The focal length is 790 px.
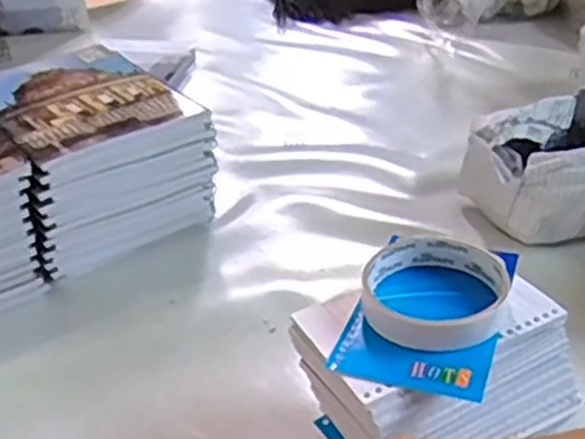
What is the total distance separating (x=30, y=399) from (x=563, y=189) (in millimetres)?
434

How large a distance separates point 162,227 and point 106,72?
0.162 meters

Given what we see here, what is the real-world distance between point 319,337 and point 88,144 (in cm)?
29.3

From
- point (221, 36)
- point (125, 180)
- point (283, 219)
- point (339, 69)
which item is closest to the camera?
point (125, 180)

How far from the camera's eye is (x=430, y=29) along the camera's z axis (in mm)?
1107

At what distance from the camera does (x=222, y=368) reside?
573 mm

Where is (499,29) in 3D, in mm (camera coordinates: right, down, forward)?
(302, -277, 1138)

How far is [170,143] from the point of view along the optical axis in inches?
26.16

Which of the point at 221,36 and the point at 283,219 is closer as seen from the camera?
the point at 283,219

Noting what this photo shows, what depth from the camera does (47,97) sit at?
0.707 m

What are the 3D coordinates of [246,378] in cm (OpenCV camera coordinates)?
(-3.3, 11.2, 56.5)

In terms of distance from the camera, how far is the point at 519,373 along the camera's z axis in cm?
43.5

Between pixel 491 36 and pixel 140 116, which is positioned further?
pixel 491 36

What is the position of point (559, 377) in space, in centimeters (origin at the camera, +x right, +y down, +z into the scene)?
(15.3, 9.0, 44.8)

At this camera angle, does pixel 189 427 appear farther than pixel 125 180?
No

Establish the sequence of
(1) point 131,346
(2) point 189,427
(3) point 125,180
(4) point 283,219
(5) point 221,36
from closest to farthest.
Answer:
(2) point 189,427, (1) point 131,346, (3) point 125,180, (4) point 283,219, (5) point 221,36

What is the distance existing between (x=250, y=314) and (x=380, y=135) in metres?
0.349

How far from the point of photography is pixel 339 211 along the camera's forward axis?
0.763 meters

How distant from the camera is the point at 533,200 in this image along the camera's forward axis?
2.128 ft

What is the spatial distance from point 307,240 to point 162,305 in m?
0.149

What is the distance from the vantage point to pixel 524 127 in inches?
26.72

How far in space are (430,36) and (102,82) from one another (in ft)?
1.759

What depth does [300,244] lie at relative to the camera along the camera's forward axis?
705 mm
